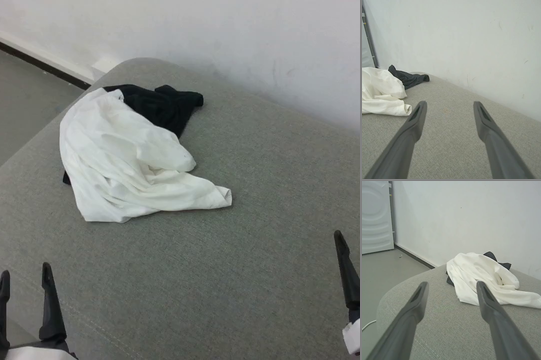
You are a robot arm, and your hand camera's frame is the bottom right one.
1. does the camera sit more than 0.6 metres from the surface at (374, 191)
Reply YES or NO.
YES
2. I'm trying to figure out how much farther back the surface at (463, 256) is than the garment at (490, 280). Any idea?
Approximately 0.054 metres
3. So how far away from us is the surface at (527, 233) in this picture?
Approximately 0.583 metres
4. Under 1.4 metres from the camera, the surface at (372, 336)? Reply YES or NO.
YES
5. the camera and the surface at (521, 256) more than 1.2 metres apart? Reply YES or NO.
NO
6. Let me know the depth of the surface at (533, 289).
Approximately 0.375 metres
